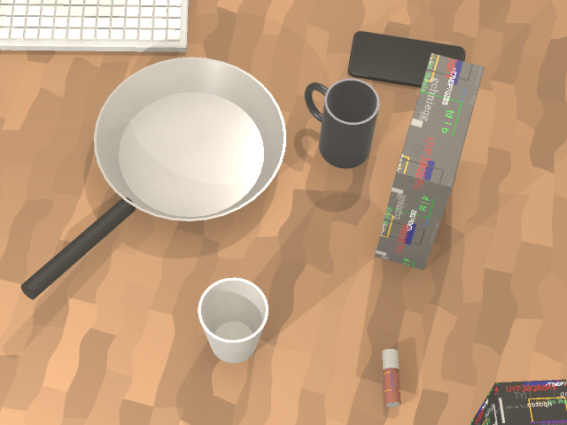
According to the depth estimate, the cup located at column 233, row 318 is 4.4 ft from the camera.
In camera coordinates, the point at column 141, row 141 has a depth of 4.8 ft.
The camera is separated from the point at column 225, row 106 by 4.9 ft.
